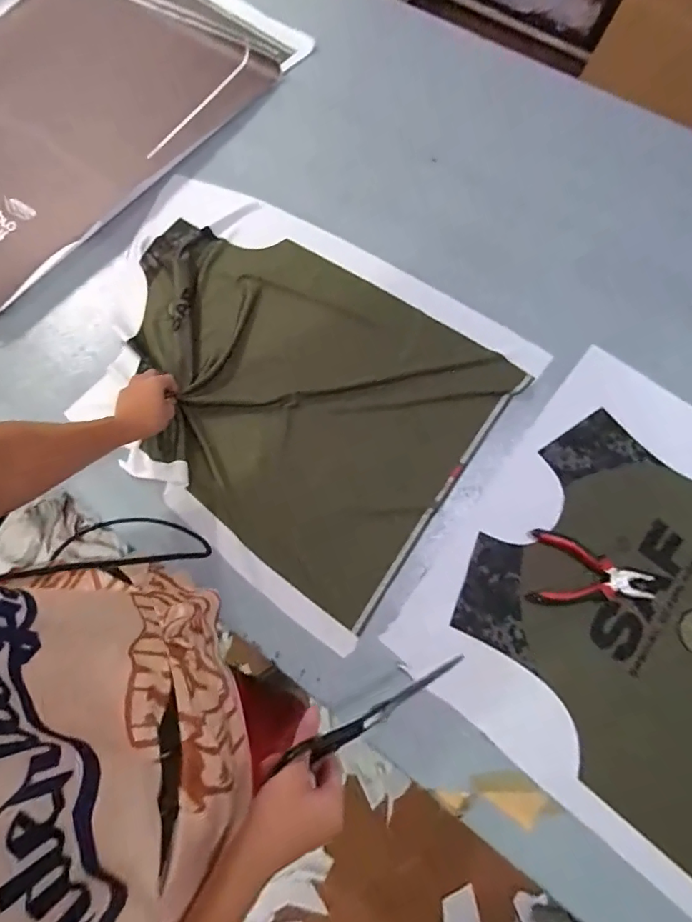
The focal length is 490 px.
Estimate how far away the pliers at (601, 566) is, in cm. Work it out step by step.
Opposite edges: (530, 592), (652, 600)
Real span across the view ≈ 16.6 cm
Span in pixels = √((652 - 530)² + (600 - 592)²) = 122 px
Distance = focal length × real span / span in pixels = 490 × 16.6 / 122 = 66.7 cm
